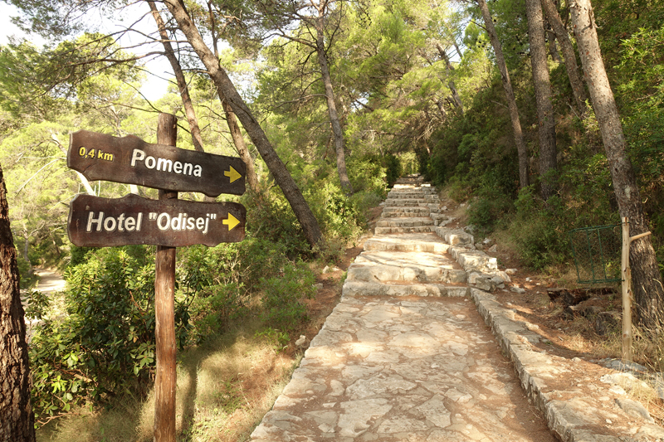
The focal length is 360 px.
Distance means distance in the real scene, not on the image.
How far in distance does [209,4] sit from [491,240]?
791 centimetres

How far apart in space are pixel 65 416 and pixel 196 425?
6.17 ft

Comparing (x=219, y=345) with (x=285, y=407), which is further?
(x=219, y=345)

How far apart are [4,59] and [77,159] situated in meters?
11.4

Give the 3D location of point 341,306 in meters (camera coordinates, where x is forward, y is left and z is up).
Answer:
(5.27, -0.14, -1.27)

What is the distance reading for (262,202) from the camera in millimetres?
8414

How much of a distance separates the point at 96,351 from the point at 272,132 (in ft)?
71.9

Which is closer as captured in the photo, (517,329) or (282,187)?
(517,329)

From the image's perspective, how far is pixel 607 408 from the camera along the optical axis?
2451 millimetres

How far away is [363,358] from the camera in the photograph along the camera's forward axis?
374 cm

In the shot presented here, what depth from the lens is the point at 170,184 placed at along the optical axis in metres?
2.47

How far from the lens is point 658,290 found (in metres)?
3.80

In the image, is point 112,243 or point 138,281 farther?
point 138,281

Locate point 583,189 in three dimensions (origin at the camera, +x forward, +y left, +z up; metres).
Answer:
(5.17, -3.66, 0.46)

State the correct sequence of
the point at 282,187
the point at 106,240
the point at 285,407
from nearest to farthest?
the point at 106,240 → the point at 285,407 → the point at 282,187

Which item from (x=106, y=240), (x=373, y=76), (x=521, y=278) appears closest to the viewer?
(x=106, y=240)

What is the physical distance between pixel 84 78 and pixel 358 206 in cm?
756

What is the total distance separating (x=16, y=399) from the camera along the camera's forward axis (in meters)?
2.17

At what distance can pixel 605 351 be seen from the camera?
11.3 ft

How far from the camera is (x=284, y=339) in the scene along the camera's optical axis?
432 centimetres

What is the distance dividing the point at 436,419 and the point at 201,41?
7213mm

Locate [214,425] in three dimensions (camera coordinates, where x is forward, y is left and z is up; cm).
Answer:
(310, 102, -178)

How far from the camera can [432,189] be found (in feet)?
56.7
